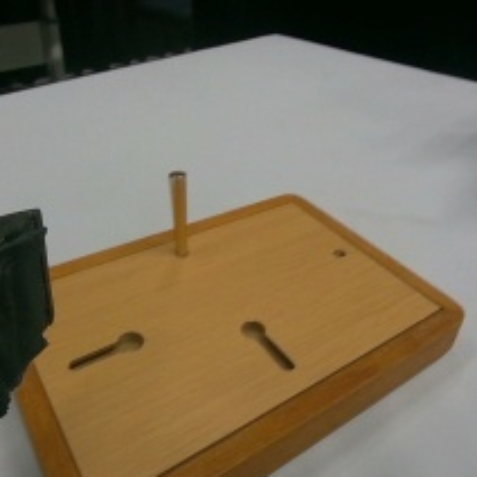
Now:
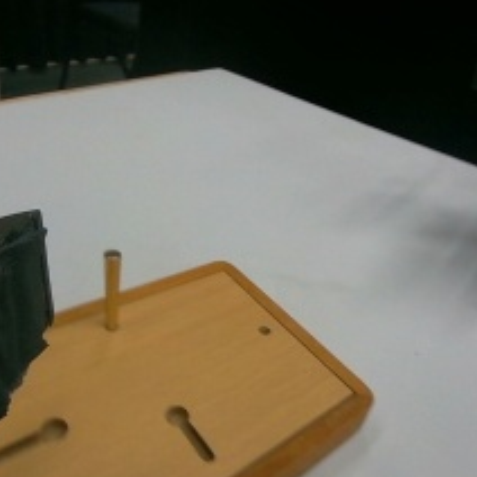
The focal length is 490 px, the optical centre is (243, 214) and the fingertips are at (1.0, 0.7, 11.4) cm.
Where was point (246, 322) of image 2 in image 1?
[319, 247]
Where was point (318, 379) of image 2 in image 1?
[401, 295]
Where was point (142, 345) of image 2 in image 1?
[213, 269]
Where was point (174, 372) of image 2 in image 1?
[247, 291]
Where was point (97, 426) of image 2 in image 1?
[173, 339]
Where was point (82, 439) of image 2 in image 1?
[158, 350]
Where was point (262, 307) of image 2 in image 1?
[335, 233]
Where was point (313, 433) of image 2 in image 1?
[400, 344]
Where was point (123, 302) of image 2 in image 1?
[191, 232]
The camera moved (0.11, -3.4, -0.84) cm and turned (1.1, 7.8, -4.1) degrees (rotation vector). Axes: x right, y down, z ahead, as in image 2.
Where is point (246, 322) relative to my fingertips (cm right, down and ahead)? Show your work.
Same point in image 1: (319, 247)
Lens distortion: small
Without the rotation = (319, 247) rotated by (-1.1, -7.8, 4.1) degrees = (249, 259)
Shift in y = 259 − 322 = -63 px
Pixels from centre = 259 − 214 = 45 px
Depth = (focal length × move down − pixels from centre × move ahead) ÷ shift = (490 × (-3.4) − 45 × (-0.84)) ÷ (-63) = (-1666 − (-37.8)) ÷ (-63) = -1628.2 ÷ (-63) = 25.8 cm
Right of the camera = (x − centre x) × depth ÷ focal length = (246 − 243) × 25.8 ÷ 490 = 0.2 cm
Down from the camera = (y − centre y) × depth ÷ focal length = (322 − 214) × 25.8 ÷ 490 = 5.7 cm
From the fingertips = (right, down, depth) − fingertips = (0.2, 5.7, 25.8) − (1.0, 0.7, 11.4) = (-0.8, 5.0, 14.4) cm
If I closed now, would that point be between the fingertips? no
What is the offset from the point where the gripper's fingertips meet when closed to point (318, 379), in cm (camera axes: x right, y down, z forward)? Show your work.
Same point in image 1: (401, 295)
Lens distortion: small
Without the rotation = (401, 295) rotated by (-1.1, -7.8, 4.1) degrees = (324, 310)
Shift in y = 310 − 379 = -69 px
Pixels from centre = 310 − 214 = 96 px
Depth = (focal length × move down − pixels from centre × move ahead) ÷ shift = (490 × (-3.4) − 96 × (-0.84)) ÷ (-69) = (-1666 − (-80.64)) ÷ (-69) = -1585.36 ÷ (-69) = 23.0 cm
Right of the camera = (x − centre x) × depth ÷ focal length = (318 − 243) × 23.0 ÷ 490 = 3.5 cm
Down from the camera = (y − centre y) × depth ÷ focal length = (379 − 214) × 23.0 ÷ 490 = 7.7 cm
From the fingertips = (right, down, depth) − fingertips = (3.5, 7.7, 23.0) − (1.0, 0.7, 11.4) = (2.5, 7.0, 11.6) cm
If I closed now, would that point be between the fingertips? no
